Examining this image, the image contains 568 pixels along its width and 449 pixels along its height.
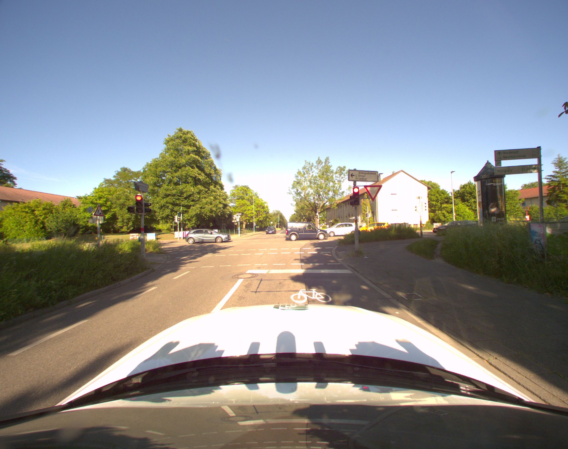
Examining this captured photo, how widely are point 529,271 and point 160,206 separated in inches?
1322

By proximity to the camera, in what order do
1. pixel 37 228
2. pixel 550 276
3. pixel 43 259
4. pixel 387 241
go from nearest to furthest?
pixel 550 276 → pixel 43 259 → pixel 387 241 → pixel 37 228

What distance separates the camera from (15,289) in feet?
13.0

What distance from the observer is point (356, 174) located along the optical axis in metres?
9.71

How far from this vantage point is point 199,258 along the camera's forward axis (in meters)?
10.8

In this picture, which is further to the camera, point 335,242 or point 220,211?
point 220,211

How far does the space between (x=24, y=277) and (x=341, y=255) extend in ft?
32.1

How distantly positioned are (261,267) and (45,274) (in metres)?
5.32

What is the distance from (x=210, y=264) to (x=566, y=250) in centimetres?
1002

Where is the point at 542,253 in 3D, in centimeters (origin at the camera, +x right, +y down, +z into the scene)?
(541, 64, 452)

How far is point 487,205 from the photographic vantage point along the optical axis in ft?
50.9

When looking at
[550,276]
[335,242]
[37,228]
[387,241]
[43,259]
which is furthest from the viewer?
[37,228]

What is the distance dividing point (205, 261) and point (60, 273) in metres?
4.98

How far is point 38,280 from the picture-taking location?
4.72 m

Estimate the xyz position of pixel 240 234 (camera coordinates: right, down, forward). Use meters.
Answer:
(-8.57, 1.93, 38.77)

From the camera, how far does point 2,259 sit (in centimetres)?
642

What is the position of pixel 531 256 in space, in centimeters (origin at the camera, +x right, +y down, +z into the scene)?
(573, 78, 500)

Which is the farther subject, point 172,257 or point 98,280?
point 172,257

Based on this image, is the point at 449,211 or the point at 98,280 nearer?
the point at 98,280

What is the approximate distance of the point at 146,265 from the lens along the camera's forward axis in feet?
25.8

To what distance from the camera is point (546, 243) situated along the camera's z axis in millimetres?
4896

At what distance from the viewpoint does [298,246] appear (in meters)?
14.4

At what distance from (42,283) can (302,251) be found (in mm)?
9539
